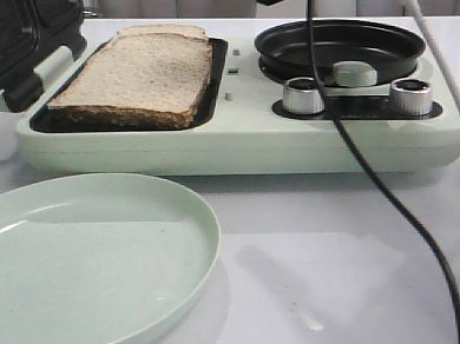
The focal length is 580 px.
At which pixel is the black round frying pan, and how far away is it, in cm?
(316, 46), 64.0 cm
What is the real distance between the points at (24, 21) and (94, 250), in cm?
23.5
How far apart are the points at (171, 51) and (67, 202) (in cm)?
16.3
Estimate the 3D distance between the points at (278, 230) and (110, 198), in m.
0.129
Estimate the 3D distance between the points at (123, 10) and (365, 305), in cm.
151.9
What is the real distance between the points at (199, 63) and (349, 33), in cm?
20.6
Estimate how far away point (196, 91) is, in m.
0.459
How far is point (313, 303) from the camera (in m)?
0.345
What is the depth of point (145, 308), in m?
0.330
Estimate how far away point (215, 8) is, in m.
1.824
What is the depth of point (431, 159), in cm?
43.5
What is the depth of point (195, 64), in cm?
49.8
